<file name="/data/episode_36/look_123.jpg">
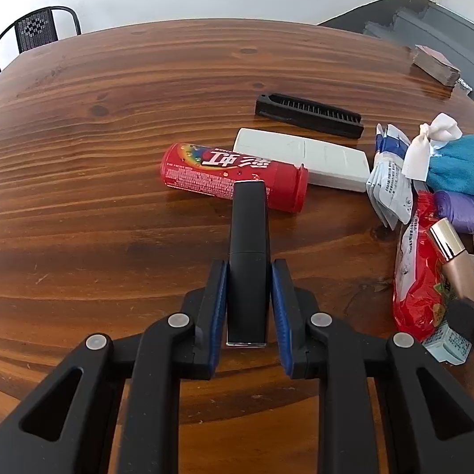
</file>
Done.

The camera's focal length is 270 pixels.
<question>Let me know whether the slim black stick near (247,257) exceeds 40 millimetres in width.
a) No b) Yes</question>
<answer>a) No</answer>
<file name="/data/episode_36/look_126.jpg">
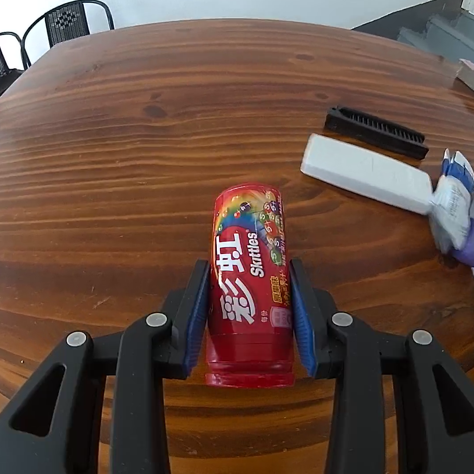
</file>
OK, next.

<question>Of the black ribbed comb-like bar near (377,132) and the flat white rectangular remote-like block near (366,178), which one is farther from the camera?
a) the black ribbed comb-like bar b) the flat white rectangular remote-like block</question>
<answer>a) the black ribbed comb-like bar</answer>
